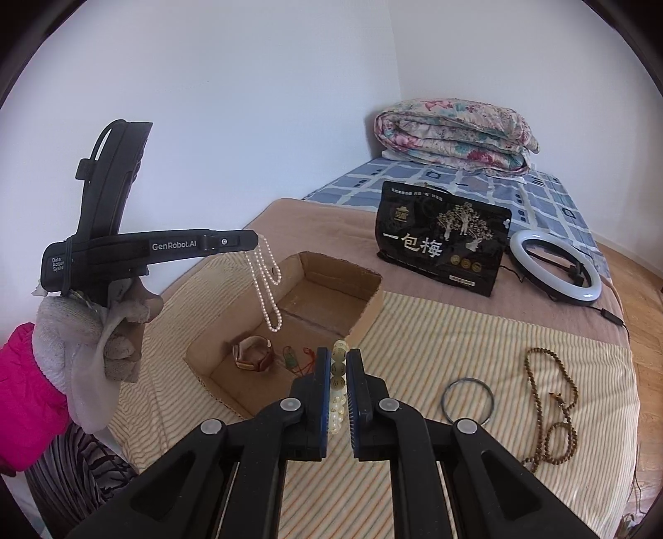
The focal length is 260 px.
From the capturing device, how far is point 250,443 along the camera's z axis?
0.061 meters

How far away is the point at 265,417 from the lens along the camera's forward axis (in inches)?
2.93

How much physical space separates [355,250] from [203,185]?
1.311 ft

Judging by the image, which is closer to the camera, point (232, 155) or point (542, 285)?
point (542, 285)

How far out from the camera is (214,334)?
32.9cm

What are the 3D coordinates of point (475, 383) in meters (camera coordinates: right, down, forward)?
(0.180, 0.121, 0.271)

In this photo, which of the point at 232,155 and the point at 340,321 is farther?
the point at 232,155

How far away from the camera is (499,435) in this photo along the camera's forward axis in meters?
0.213

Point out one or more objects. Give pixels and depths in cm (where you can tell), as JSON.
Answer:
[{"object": "open cardboard box", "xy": [364, 323], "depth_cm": 32.5}, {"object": "ring light", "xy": [555, 263]}, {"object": "white pearl necklace", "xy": [266, 287]}, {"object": "long brown bead necklace", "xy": [555, 406]}, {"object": "brown bracelet", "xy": [253, 353]}, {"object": "dark thin bangle", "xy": [468, 399]}]

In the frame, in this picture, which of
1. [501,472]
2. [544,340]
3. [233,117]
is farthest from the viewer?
[233,117]

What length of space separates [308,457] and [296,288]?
382mm

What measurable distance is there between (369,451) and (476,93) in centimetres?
164.9

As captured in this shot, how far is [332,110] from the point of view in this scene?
2.611 feet

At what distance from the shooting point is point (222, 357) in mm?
342

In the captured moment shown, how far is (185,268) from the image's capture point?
555 mm

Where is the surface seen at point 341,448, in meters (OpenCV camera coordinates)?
(0.008, 0.177, 0.243)

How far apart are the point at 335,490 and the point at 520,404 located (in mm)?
244

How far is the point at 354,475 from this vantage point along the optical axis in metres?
0.217
